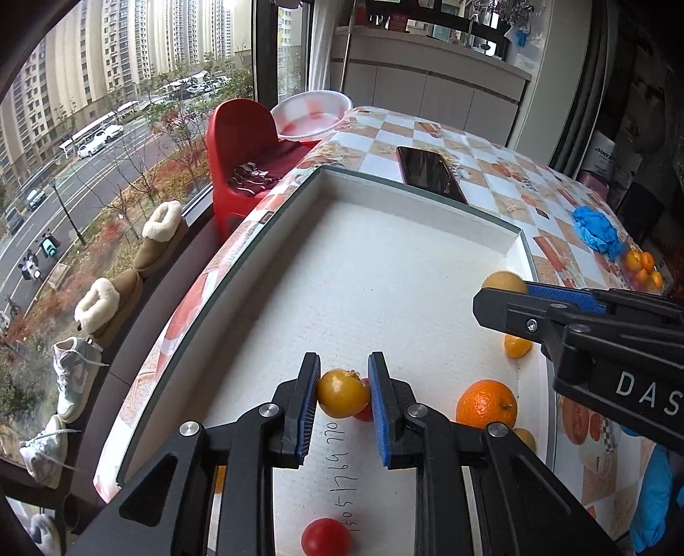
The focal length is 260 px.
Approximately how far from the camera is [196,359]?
0.125 m

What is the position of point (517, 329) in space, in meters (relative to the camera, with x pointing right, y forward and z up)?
(0.069, 0.088, -0.015)

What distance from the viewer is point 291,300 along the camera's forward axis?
175 millimetres

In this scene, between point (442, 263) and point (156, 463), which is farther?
point (442, 263)

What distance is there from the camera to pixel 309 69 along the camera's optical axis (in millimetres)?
1159

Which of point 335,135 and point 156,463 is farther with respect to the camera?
point 335,135

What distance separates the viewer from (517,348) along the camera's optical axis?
0.154 meters

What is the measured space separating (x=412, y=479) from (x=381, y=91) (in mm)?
1707

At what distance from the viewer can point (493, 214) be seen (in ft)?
0.932

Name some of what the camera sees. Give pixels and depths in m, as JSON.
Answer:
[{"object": "yellow-orange fruit", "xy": [342, 394], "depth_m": 0.101}, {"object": "white tray", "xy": [384, 274], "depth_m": 0.198}]

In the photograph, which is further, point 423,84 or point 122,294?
point 423,84

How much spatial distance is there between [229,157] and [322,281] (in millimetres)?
744

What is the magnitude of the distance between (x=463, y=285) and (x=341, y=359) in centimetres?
11.9

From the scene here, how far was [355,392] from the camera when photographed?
4.03 inches

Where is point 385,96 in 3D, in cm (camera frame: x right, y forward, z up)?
(24.3, 124.4, 116.4)

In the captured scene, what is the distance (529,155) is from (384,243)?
5.310 ft

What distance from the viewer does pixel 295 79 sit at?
1.243 meters

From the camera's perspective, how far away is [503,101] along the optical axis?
1.028 meters
